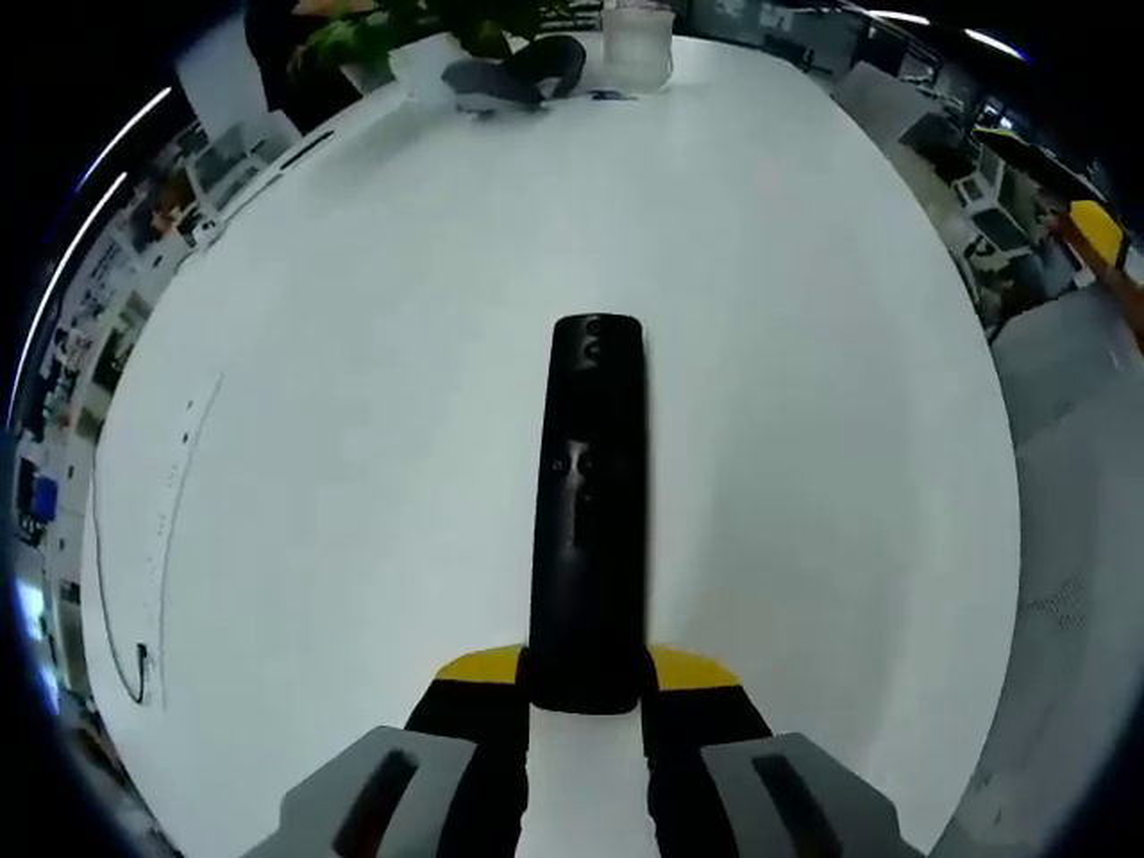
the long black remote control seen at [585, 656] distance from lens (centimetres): 10
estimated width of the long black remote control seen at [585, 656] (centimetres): 4
